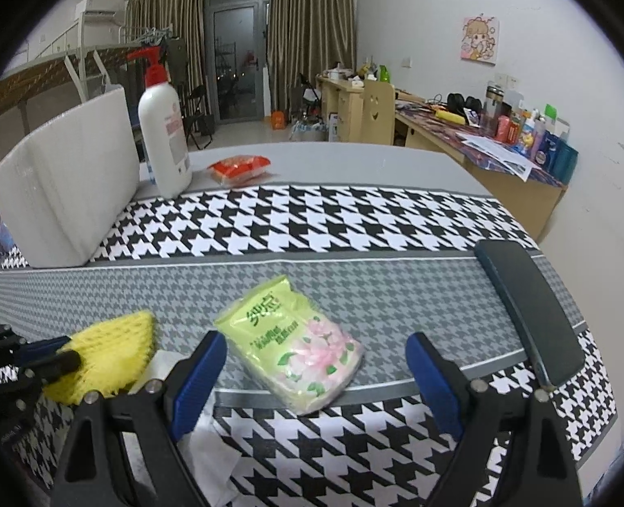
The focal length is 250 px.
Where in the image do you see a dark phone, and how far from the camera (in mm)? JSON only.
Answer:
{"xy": [527, 306], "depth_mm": 150}

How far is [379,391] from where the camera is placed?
12.6cm

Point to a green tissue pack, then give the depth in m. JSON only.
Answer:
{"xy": [299, 347], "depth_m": 0.125}

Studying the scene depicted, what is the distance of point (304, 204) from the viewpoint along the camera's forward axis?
10.35 inches

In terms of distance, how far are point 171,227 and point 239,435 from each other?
21.2 centimetres

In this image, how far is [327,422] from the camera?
0.370ft

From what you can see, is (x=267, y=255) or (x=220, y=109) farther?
(x=220, y=109)

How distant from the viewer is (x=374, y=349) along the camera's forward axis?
0.480 feet

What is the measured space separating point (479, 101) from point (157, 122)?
4.150 ft

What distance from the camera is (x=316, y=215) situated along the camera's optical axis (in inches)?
9.78

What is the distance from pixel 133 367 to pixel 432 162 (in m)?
0.482

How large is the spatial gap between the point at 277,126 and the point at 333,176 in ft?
10.219

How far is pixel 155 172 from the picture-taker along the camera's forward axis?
251 mm

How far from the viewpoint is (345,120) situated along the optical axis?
1.616m

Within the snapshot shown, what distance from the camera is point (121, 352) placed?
0.386 ft

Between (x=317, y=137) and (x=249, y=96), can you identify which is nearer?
(x=317, y=137)

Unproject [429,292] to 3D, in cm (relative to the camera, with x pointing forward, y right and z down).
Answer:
(17.9, 9.2, 3.0)

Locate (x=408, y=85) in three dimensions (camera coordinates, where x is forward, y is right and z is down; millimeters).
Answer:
(1596, 772, -1378)

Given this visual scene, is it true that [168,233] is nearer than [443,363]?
No
